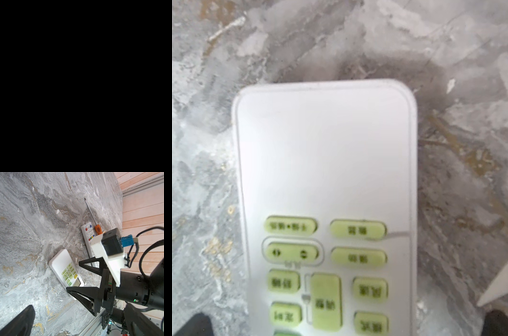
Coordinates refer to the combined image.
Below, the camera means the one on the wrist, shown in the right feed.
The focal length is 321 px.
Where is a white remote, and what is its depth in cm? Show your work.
Position in the image: (326, 172)
Endpoints: (245, 262), (416, 259)
Apparent span = sqrt((416 - 245)^2 + (262 - 259)^2) = 171 px
Real span: about 5.4 cm
Depth = focal length * real span / apparent span = 321 * 5.4 / 171 = 10.1 cm
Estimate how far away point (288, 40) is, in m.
0.106
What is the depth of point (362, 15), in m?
0.100
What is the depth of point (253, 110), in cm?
9.5
